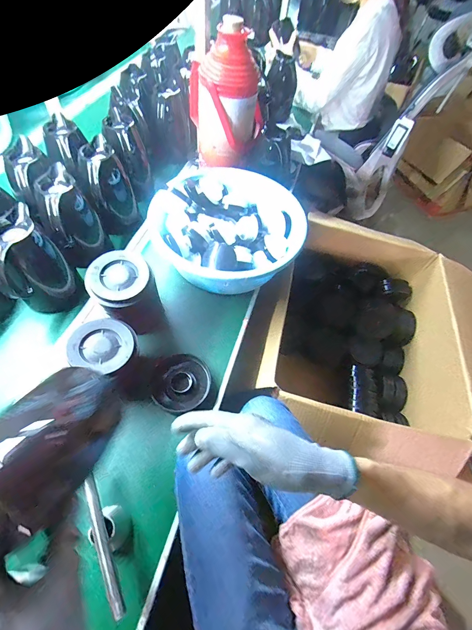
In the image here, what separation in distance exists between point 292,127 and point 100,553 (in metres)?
1.355

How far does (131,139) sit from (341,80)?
2.806 ft

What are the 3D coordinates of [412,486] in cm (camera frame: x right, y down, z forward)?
(18.4, 17.7, 30.3)

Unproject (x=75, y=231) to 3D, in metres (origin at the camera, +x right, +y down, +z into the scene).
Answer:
(-0.372, -0.194, 0.677)

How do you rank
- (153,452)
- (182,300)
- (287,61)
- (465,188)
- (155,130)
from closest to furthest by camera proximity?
(153,452)
(182,300)
(155,130)
(287,61)
(465,188)

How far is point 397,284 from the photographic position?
1.016m

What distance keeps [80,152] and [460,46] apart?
4.207ft

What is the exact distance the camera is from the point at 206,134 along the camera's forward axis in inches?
32.15

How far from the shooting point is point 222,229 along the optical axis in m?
0.724

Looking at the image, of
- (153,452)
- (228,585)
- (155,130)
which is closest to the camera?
(228,585)

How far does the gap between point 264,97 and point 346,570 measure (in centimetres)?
112.2

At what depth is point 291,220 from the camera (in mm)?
733

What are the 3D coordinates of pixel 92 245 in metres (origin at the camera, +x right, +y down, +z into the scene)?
(-0.350, -0.171, 0.714)

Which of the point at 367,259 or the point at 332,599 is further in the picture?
the point at 367,259

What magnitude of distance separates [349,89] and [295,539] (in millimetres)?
1390

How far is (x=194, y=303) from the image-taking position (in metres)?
0.700

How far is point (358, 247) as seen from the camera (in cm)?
101.1

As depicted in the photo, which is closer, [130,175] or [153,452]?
[153,452]

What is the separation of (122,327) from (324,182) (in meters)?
1.175

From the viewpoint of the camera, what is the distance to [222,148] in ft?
2.625

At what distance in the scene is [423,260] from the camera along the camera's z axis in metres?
0.931

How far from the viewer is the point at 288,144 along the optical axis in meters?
0.754
